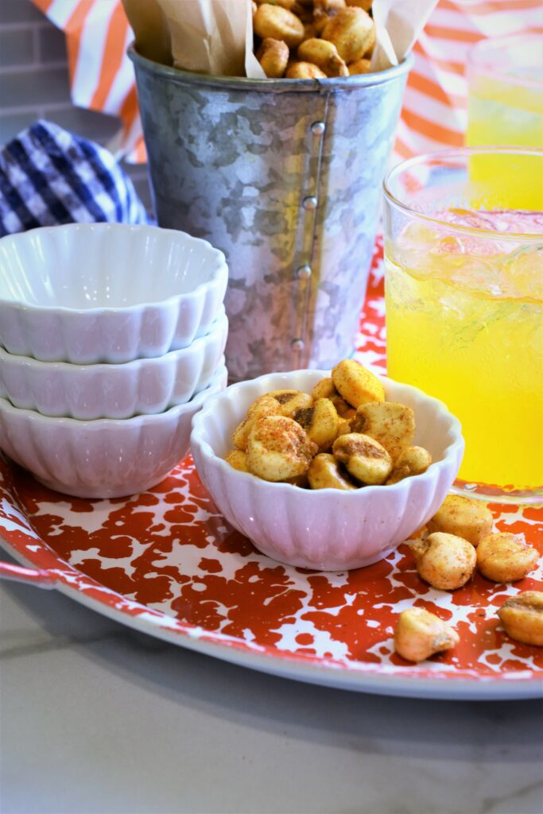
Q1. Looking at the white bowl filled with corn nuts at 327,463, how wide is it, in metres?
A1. approx. 0.082 metres

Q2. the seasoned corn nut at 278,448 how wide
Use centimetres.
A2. approx. 2.0 centimetres

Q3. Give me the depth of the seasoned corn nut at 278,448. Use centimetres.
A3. approx. 46.3 centimetres

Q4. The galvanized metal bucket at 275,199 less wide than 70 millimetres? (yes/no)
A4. no

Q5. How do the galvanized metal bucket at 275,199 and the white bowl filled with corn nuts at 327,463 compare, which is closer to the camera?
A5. the white bowl filled with corn nuts

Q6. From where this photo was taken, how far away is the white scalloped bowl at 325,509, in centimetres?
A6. approx. 45.6 centimetres

